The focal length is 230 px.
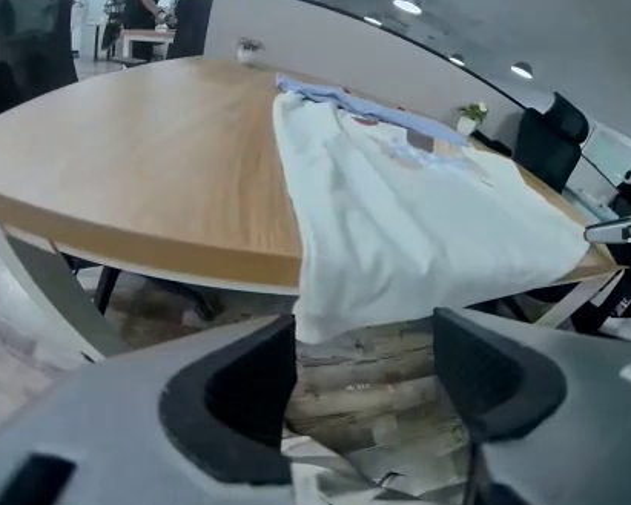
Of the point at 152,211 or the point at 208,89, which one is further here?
the point at 208,89

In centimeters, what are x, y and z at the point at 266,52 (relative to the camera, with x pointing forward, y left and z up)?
(58.9, 19.1, 63.4)

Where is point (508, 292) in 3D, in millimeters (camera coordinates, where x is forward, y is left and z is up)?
(152, -154, -40)

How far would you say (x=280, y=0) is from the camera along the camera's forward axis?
0.462 meters

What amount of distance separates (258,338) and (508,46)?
23.115 ft

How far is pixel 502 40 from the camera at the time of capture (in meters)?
2.828

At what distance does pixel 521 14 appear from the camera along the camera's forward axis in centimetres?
172.4

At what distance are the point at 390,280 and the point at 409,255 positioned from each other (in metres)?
0.020

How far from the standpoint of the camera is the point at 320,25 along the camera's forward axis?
0.520 meters

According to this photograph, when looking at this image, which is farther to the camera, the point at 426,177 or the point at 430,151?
the point at 430,151

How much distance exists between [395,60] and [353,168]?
759 mm

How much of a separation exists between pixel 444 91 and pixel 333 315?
971 millimetres

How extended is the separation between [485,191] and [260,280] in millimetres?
300

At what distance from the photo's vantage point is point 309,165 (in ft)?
0.528

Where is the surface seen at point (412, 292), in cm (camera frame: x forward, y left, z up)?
(12.8, -5.5, -2.5)

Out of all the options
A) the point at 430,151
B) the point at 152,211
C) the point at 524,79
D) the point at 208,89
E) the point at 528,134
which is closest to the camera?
the point at 152,211

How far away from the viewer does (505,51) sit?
9.987 feet

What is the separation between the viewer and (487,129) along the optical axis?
30.43 inches

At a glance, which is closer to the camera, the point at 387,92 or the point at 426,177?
the point at 426,177

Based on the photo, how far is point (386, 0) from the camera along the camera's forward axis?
3328 millimetres

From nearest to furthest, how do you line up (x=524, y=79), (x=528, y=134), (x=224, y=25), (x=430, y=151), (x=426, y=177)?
(x=426, y=177), (x=430, y=151), (x=224, y=25), (x=528, y=134), (x=524, y=79)

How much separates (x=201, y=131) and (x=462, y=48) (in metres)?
7.753

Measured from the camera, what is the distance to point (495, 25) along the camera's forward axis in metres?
2.444
